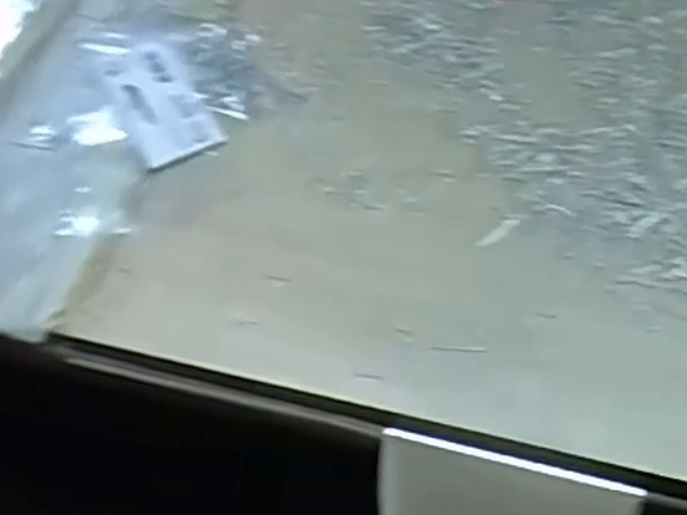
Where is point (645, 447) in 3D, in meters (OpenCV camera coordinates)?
(0.138, 0.087, 0.395)

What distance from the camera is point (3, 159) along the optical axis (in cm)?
51.5

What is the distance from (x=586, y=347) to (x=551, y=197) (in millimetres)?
102

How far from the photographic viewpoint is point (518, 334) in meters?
0.43

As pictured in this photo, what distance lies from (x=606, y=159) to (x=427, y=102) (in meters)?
0.12

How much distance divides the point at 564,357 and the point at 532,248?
0.07m

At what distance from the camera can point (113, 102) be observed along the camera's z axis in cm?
53.9

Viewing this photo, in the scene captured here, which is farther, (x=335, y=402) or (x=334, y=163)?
(x=334, y=163)

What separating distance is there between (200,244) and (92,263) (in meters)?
0.06

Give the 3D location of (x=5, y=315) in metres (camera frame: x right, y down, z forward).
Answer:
(-0.183, 0.031, 0.451)

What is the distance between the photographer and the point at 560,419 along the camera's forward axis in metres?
0.41

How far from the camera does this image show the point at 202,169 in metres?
0.51

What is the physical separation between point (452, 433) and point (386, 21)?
306mm

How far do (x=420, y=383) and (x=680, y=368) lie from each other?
125 mm

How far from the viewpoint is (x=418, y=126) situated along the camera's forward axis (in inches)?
20.88

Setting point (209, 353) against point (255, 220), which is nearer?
point (209, 353)

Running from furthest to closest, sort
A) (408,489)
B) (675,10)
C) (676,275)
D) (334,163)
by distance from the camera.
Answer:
(675,10)
(334,163)
(676,275)
(408,489)

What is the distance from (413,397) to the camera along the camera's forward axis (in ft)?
1.38

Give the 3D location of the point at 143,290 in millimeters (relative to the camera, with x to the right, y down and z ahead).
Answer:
(-108, 18, 454)

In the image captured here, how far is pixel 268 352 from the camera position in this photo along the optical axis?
17.05 inches

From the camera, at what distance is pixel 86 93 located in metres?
0.54

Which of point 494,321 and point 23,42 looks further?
point 23,42

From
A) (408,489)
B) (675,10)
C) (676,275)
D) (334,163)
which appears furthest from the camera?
(675,10)
